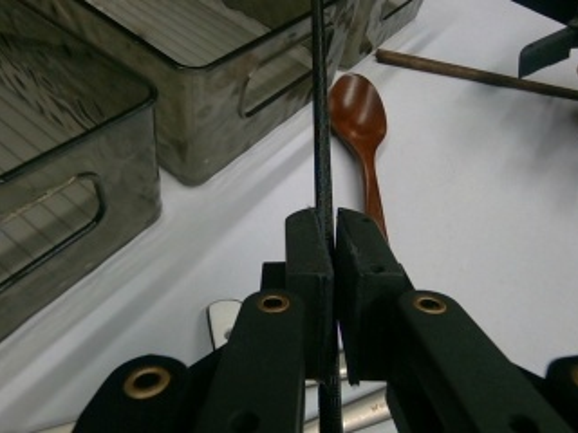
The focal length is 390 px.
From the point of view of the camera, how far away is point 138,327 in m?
0.17

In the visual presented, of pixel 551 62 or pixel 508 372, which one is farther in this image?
pixel 551 62

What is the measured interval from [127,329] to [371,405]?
0.11 m

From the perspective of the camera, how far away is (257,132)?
0.24m

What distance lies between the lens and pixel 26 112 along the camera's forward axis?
22.6 cm

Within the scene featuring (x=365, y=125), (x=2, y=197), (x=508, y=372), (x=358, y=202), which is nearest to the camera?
(x=508, y=372)

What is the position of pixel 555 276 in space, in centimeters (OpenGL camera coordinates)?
(16.2, -3.7, -23.5)

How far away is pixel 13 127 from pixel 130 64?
0.312ft

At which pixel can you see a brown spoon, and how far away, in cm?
(358,112), 26.1 cm

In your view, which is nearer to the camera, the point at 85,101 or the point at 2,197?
the point at 2,197

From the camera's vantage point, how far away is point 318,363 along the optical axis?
7.9 cm

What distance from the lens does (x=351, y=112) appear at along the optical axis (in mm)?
260

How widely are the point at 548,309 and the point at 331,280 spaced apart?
0.20m

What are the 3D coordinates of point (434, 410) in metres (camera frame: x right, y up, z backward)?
(0.023, -0.031, -0.061)

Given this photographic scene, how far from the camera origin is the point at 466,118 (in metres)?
0.31

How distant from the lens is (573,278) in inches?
9.34

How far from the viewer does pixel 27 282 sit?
15.0cm

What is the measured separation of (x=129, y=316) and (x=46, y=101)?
5.08 inches

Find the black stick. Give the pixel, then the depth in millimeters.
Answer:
(322, 116), 127 millimeters
